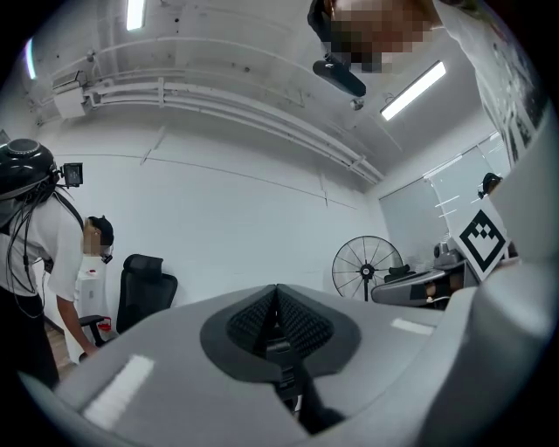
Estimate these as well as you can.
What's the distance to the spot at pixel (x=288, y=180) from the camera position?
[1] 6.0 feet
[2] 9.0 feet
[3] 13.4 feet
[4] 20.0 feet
[1] 6.0 feet
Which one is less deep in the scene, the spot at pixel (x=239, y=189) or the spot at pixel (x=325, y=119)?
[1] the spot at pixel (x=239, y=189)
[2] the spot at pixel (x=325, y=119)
[1] the spot at pixel (x=239, y=189)
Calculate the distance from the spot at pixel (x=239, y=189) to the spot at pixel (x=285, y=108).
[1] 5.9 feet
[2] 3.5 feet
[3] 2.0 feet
[1] 5.9 feet
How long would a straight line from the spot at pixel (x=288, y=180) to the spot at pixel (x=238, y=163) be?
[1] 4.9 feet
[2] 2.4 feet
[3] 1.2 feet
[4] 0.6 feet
[2] 2.4 feet
